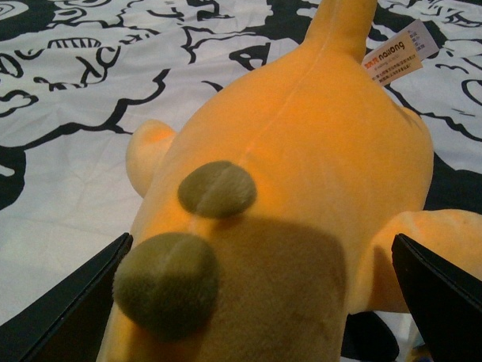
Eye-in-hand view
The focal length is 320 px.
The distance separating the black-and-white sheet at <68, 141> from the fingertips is 26 centimeters.
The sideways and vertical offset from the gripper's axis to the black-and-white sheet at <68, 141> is 17 centimeters left and 5 centimeters down.
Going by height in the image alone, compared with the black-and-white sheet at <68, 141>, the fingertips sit lower.
